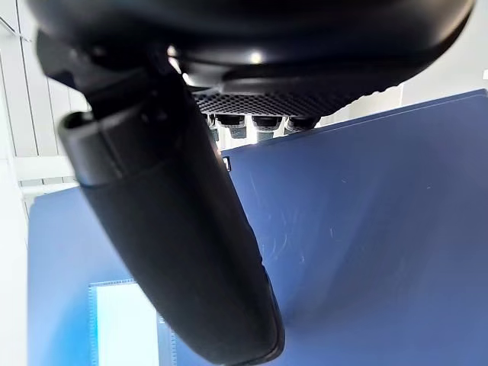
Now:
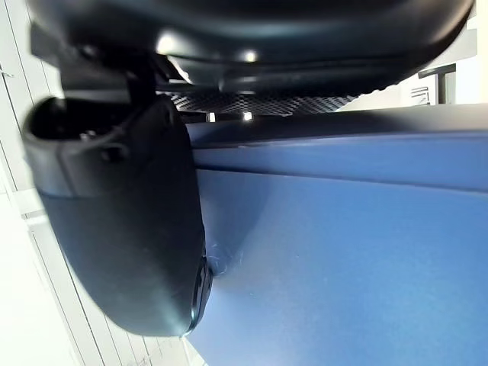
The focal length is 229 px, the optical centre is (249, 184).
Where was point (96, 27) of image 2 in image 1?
on the gripper
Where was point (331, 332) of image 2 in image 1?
out of view
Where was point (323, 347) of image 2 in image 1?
out of view
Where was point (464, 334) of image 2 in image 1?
out of view
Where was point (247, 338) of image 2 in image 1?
out of view
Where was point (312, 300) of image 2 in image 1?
out of view
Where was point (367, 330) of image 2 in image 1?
out of view
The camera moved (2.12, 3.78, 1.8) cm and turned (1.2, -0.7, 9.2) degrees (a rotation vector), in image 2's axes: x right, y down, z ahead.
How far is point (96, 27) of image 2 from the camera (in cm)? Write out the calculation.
Same point in image 1: it moves with the camera, so can't triangulate
Depth ≈ 4.2 cm
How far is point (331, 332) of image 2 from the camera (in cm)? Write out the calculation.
Same point in image 1: out of view, so can't triangulate
Depth ≈ 7.3 cm
